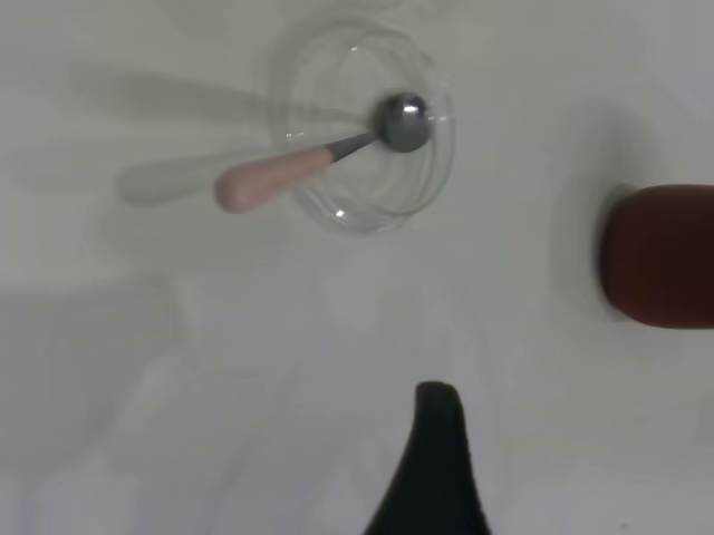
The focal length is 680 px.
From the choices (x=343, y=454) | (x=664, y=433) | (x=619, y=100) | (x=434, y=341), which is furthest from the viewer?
(x=664, y=433)

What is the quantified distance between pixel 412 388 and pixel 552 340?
0.398 feet

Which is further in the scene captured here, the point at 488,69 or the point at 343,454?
the point at 488,69

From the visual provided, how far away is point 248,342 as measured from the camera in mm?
263

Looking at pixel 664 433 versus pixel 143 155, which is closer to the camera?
pixel 143 155

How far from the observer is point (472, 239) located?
1.159 feet

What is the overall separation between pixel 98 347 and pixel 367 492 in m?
0.143

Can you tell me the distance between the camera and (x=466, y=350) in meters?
0.354

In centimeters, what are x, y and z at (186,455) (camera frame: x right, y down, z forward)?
(-6.4, 6.5, 24.7)

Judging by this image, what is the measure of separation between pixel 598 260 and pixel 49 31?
0.342 m

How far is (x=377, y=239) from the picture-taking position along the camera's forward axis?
308mm

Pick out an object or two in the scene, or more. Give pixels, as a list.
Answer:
- spoon [273, 177]

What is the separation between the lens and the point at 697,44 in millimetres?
547

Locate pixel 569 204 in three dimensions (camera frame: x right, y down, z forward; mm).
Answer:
(124, -43, 415)

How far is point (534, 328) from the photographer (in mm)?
396

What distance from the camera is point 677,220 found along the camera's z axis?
0.404 meters

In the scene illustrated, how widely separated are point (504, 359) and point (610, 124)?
181mm

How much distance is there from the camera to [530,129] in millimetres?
386
